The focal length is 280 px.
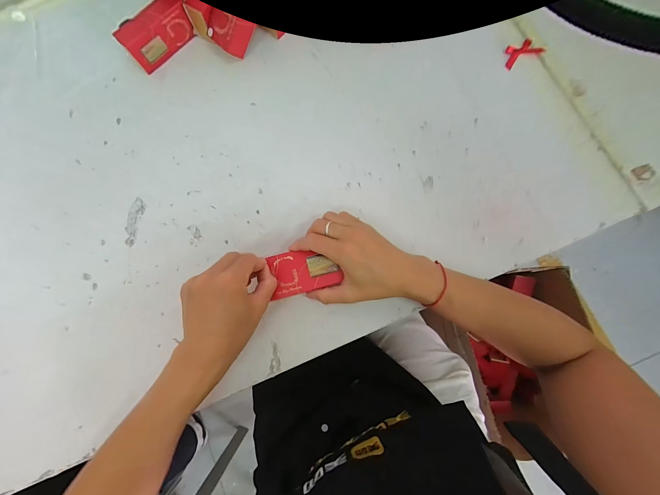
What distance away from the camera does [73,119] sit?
0.41 metres

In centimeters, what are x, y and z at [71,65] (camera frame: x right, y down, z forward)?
(-39.8, -28.0, 43.2)

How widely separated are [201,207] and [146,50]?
0.796 feet

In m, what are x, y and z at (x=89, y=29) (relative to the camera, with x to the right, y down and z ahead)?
(-0.382, -0.345, 0.445)

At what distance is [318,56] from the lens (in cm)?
41.9

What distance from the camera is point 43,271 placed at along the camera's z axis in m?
0.37

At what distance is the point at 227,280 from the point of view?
250 mm

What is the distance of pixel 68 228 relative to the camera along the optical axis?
381mm

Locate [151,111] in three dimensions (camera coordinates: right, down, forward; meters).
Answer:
(-0.264, -0.201, 0.414)

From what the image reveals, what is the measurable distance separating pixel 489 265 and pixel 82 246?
53.2 cm

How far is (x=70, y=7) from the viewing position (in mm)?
459

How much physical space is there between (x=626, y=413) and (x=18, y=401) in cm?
64.8

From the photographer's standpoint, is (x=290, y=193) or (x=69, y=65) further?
(x=69, y=65)

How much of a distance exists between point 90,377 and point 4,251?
21.6cm

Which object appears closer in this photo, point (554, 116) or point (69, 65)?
point (554, 116)

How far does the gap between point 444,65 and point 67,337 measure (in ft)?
2.06

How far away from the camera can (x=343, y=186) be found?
1.228 feet

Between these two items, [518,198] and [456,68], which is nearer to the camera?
[518,198]

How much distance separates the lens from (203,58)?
426 millimetres

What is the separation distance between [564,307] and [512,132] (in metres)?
0.50

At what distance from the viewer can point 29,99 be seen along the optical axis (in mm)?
416
